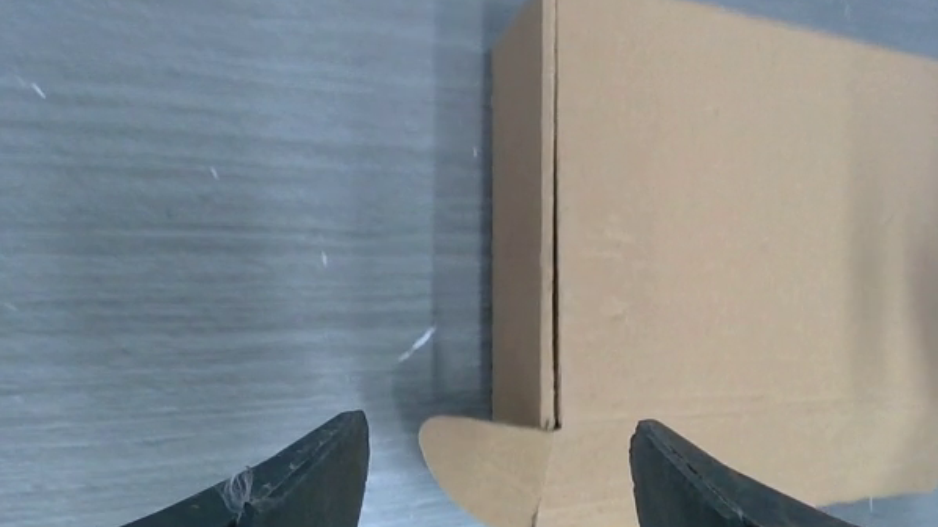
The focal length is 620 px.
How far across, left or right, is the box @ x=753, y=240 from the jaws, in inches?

4.5 inches to the right

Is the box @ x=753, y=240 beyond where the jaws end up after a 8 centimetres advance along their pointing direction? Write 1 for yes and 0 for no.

1

